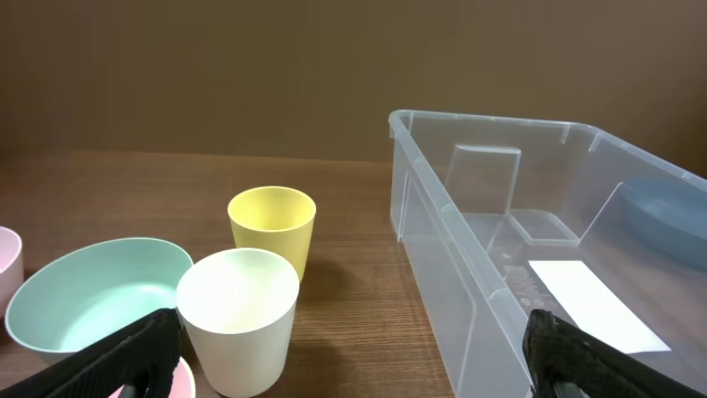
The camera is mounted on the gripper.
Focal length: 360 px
Q1. Suppose two grippers wait at opposite side edges of the image. Which one, left or right, has the longer reach to the pink cup near <11, 242>?
A1. right

Q2. Suppose I rotate this shot 90° clockwise to make it portrait. Will the pink cup near <11, 242> sit lower or higher in the frame than the yellow cup near <271, 210>?
A2. higher

Q3. To open up the sideways distance to the yellow cup near <271, 210>, should the arm shift left or right as seen by the wrist camera?
A3. right

